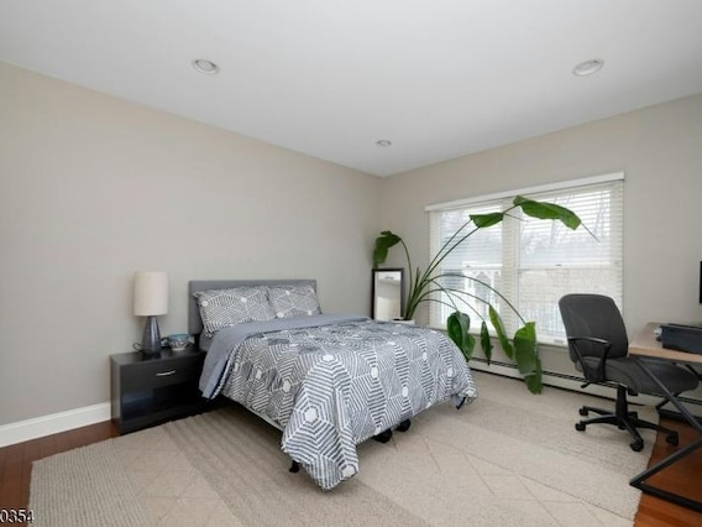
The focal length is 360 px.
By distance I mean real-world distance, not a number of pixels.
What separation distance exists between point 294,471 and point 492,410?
175 centimetres

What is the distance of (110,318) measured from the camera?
2.93m

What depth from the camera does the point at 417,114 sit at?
3221mm

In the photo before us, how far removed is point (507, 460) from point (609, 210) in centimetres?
241

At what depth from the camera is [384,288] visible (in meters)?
4.92

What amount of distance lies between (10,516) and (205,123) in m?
3.05

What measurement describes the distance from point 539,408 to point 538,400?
226 millimetres

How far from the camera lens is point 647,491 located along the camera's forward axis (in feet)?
6.01

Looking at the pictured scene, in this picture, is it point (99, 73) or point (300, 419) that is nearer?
point (300, 419)

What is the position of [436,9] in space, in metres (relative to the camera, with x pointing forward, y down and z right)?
(1.94, -1.37, 0.47)

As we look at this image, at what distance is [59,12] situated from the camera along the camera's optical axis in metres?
2.06

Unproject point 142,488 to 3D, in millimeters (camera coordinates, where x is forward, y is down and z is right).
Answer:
(1950, 1184, -1096)

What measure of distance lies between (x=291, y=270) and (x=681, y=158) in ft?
12.2

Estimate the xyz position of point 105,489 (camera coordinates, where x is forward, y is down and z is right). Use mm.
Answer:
(1945, 1183, -1283)

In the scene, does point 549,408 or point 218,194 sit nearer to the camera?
point 549,408

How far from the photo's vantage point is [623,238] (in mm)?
3100

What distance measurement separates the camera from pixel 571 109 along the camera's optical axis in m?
3.05

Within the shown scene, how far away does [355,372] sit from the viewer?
2.13 metres

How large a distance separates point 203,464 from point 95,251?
1.81 metres

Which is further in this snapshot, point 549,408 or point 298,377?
point 549,408

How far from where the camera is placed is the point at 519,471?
6.75 feet

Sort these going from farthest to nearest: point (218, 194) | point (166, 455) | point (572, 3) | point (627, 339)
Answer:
point (218, 194) > point (627, 339) > point (166, 455) > point (572, 3)

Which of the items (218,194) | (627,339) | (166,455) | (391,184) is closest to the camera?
(166,455)
